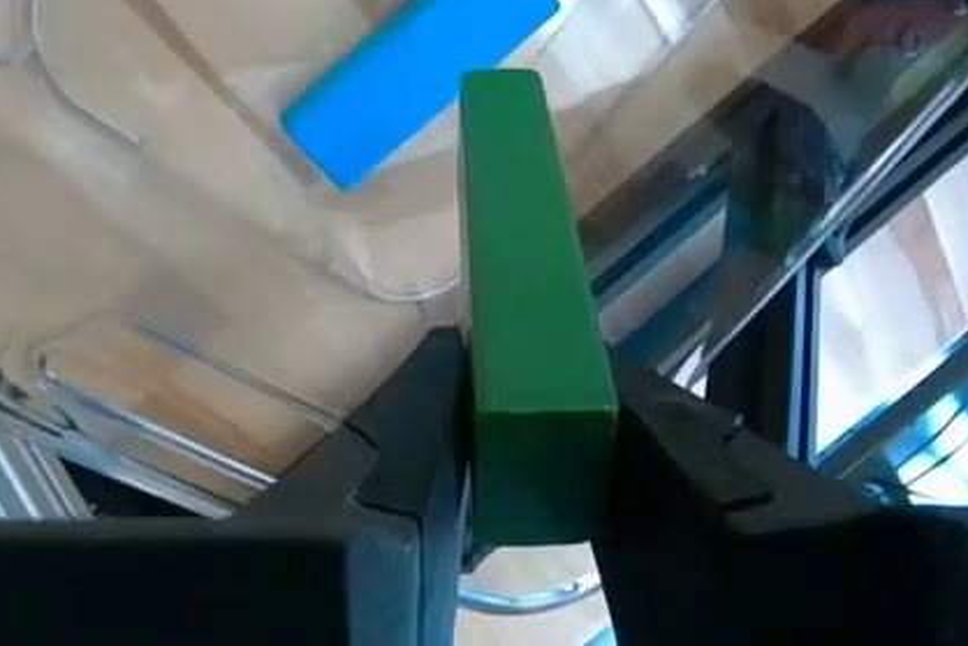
how wide would u say the green block located at (x=540, y=366) is
(Unit: millimetres)
14 millimeters
what is distance of the green block located at (x=540, y=366) to the camera
[A] 44 millimeters
[B] 79 millimeters
[B] 79 millimeters
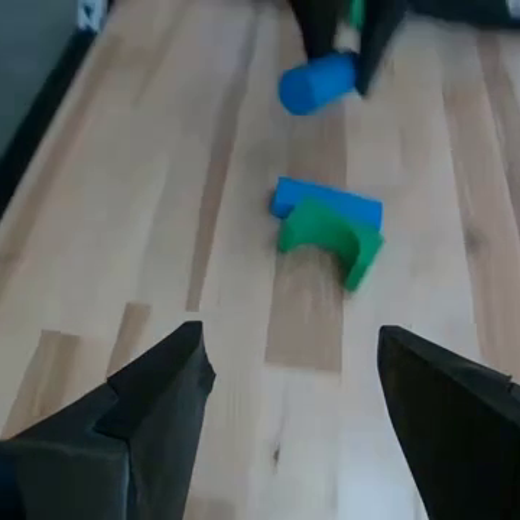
how wide would u say the blue cylinder located at (x=318, y=81) is
[A] 28 millimeters
[B] 14 millimeters
[A] 28 millimeters
what is distance of the green block located at (x=314, y=226) to the camera
[A] 97 millimeters
[B] 529 millimeters
[C] 300 millimeters
[D] 171 millimeters
[C] 300 millimeters
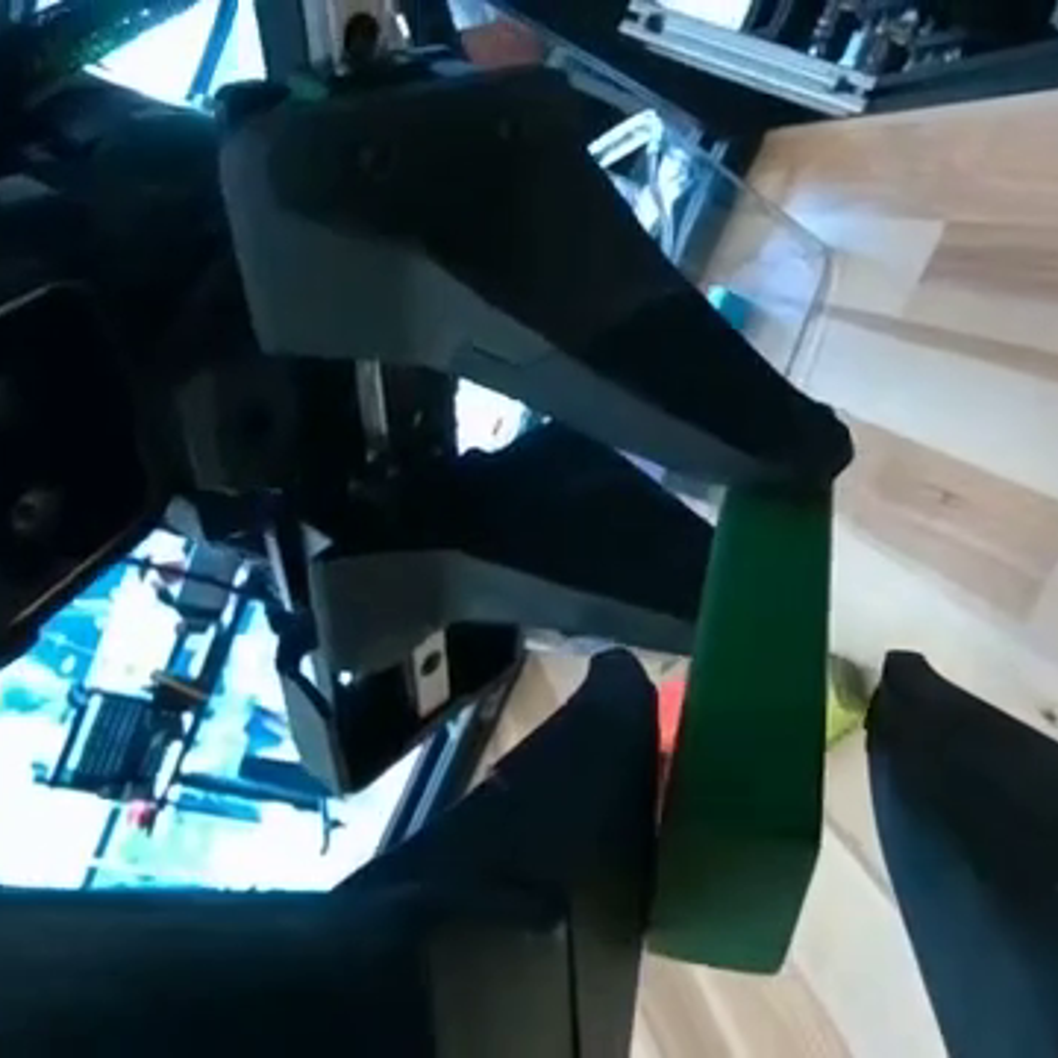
how wide would u say the green notched block located at (x=742, y=809) is
(Unit: millimetres)
14 millimeters
what is distance of the green notched block located at (x=742, y=809) to the camera
[A] 168 millimeters
[B] 87 millimeters
[B] 87 millimeters
